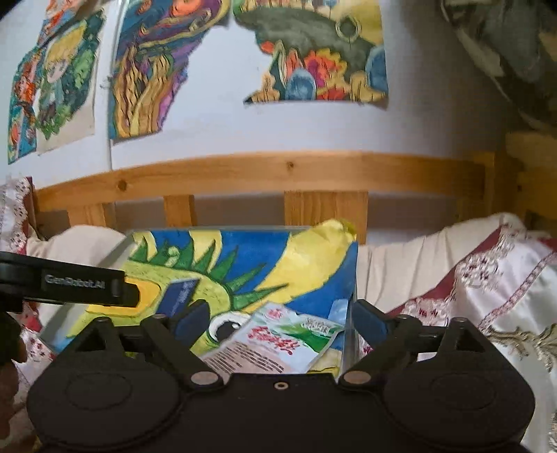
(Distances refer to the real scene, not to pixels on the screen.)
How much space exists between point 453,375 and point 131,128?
1.800ft

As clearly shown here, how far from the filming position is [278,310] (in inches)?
9.79

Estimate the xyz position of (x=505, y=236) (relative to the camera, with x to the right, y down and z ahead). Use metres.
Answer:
(0.222, -0.004, 0.187)

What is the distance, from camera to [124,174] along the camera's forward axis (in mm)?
369

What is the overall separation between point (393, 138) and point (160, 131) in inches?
16.00

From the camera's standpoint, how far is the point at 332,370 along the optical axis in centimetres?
18.3

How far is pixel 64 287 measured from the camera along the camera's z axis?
0.11m

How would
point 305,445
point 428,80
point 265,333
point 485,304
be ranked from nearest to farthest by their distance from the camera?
point 305,445, point 485,304, point 265,333, point 428,80

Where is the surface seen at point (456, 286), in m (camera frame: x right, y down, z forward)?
(0.158, 0.042, 0.196)

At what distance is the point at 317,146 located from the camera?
1.296ft

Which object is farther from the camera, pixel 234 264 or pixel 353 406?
pixel 234 264

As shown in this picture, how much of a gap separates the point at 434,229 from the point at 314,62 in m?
0.33

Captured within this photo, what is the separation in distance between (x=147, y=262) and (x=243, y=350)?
24.3cm

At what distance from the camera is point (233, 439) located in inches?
1.47

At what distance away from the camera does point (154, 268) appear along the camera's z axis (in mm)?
351

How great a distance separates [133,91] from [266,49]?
26.6 centimetres

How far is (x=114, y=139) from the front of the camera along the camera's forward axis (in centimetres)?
41.5

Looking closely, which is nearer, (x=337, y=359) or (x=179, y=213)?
(x=337, y=359)

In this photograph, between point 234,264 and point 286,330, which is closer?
point 286,330

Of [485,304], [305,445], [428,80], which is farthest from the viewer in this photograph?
[428,80]

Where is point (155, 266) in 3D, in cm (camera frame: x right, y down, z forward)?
(-18.7, 3.9, 35.2)

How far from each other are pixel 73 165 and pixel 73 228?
0.18 m

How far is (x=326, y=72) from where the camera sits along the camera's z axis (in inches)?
14.10
